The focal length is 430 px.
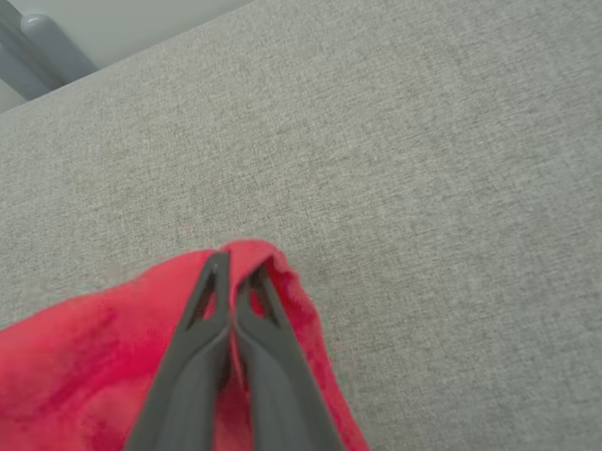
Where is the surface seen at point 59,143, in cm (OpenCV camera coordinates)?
(-13.5, -4.7, 22.1)

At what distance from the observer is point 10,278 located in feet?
0.622

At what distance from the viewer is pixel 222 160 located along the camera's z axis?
198 mm

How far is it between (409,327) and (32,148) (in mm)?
216

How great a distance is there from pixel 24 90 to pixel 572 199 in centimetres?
61.4

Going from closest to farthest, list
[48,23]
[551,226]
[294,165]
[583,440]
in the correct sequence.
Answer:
[583,440] → [551,226] → [294,165] → [48,23]

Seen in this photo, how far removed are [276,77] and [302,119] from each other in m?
0.031

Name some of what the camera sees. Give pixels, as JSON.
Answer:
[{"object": "red garment", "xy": [9, 403]}]

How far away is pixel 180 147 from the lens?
0.672ft

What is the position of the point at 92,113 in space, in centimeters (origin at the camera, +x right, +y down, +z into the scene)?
(-11.7, -6.4, 22.7)

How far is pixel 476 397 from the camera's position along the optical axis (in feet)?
0.504

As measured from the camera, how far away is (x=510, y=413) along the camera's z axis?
5.96 inches

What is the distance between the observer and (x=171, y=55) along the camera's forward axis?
234 millimetres

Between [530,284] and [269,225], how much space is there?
3.76 inches

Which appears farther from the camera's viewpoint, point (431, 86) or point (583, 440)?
point (431, 86)

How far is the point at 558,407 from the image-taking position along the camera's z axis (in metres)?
0.151

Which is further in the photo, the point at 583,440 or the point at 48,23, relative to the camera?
the point at 48,23

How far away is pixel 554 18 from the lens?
20.4 cm
